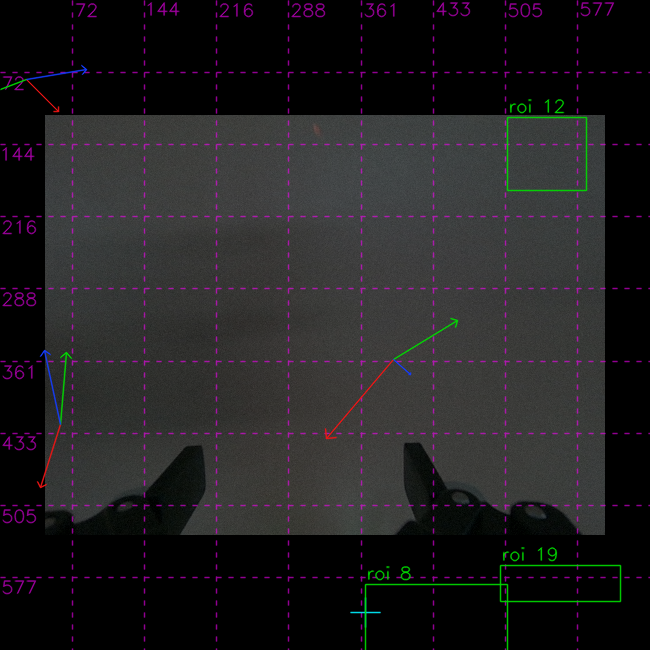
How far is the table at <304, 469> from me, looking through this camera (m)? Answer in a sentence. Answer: The camera is separated from the table at <304, 469> by 0.556 m.
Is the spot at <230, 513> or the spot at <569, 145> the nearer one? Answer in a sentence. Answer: Of the spot at <230, 513> and the spot at <569, 145>, the camera is closer to the spot at <569, 145>.
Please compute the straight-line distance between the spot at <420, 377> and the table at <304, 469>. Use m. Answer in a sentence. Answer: Going straight from the spot at <420, 377> to the table at <304, 469> covers 0.243 m.
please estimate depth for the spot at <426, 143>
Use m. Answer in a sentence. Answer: The camera sees the spot at <426, 143> at a depth of 0.405 m.
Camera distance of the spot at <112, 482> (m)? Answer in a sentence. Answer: The distance from the camera to the spot at <112, 482> comes out to 0.545 m.
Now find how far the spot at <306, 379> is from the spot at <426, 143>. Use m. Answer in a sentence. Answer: Going straight from the spot at <426, 143> to the spot at <306, 379> covers 0.349 m.
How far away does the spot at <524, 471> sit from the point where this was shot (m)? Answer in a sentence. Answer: From the lens, the spot at <524, 471> is about 0.581 m away.
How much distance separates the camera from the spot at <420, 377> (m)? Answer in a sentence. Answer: From the viewpoint of this photo, the spot at <420, 377> is 0.511 m away.
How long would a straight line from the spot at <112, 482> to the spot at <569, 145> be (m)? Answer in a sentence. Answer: The vector from the spot at <112, 482> to the spot at <569, 145> has a length of 0.814 m.
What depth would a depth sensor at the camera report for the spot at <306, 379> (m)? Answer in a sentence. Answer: Relative to the camera, the spot at <306, 379> sits at a depth of 0.503 m.
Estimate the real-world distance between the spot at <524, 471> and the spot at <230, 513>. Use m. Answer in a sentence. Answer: The real-world distance between the spot at <524, 471> and the spot at <230, 513> is approximately 0.515 m.
